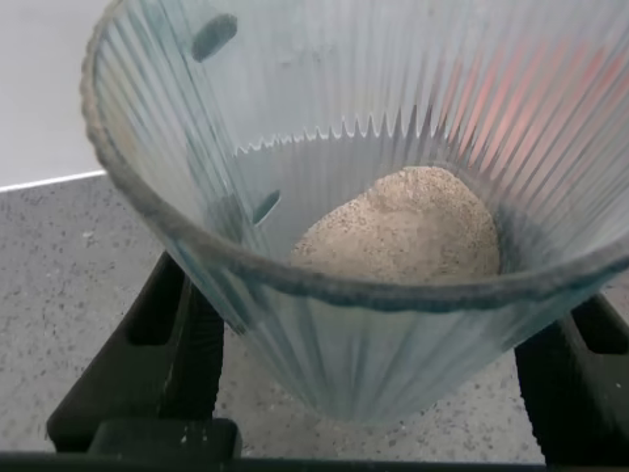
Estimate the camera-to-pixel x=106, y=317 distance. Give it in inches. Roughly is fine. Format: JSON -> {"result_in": 11}
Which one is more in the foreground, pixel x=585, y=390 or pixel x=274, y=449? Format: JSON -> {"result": "pixel x=585, y=390"}
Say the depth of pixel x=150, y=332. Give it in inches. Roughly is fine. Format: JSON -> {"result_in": 3}
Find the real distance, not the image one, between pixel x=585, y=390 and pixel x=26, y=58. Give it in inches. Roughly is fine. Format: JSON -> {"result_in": 13}
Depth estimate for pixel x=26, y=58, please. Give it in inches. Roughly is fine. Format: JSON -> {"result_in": 11}
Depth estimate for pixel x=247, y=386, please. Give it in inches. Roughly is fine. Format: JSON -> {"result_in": 9}
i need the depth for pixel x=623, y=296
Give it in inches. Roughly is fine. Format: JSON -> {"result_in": 10}
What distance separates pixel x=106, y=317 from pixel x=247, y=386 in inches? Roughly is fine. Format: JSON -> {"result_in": 4}
